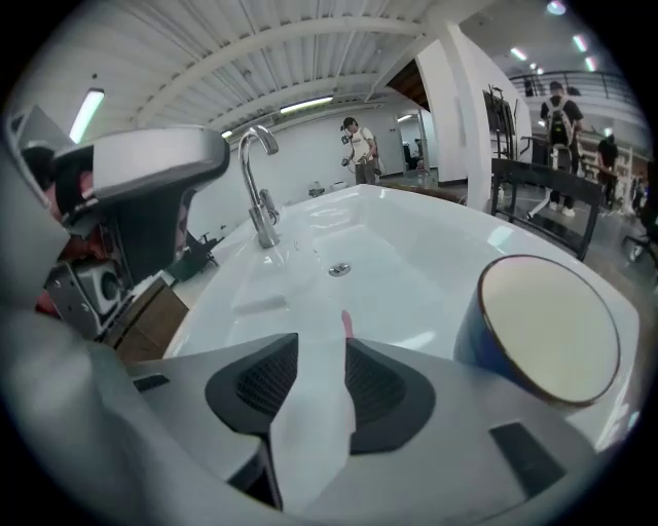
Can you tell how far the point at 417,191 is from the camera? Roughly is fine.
roughly 244 cm
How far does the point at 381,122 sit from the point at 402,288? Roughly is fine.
roughly 485 cm
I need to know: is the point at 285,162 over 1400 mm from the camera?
yes
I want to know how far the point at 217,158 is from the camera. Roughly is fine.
roughly 7 cm
